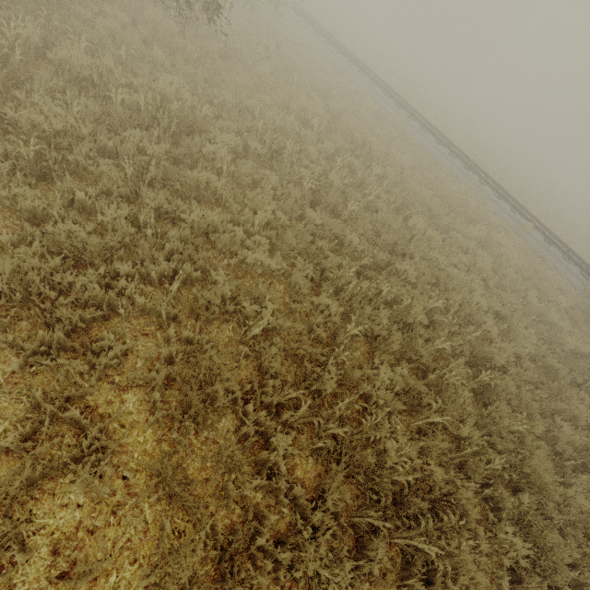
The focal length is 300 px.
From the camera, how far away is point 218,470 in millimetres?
2922

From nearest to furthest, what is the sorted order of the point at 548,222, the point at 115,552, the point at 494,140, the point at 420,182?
the point at 115,552 < the point at 420,182 < the point at 548,222 < the point at 494,140

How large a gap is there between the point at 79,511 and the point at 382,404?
12.1ft

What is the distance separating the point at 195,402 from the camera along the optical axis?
2.88 meters

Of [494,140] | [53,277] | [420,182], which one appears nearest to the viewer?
[53,277]

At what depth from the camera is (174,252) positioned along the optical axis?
4363 millimetres

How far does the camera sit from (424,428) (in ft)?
15.3

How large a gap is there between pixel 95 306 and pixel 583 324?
15.0m

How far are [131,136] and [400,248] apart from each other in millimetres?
6050

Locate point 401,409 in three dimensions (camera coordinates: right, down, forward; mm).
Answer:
(1658, 1787, 4594)

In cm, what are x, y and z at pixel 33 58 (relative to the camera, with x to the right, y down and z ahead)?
(-493, -446, 557)

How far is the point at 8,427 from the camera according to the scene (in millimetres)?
2678

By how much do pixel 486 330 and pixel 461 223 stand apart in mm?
5043

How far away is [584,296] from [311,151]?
13357mm

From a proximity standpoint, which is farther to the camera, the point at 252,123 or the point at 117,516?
the point at 252,123

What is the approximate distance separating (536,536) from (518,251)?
1172 cm

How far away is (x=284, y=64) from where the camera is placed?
12.1 meters

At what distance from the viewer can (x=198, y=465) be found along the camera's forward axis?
10.4 ft

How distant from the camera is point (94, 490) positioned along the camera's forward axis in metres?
2.65

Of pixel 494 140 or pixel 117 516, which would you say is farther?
pixel 494 140

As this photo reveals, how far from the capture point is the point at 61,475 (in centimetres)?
259

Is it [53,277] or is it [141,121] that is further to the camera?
[141,121]

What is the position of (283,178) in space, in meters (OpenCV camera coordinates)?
(-0.28, -2.84, 7.18)
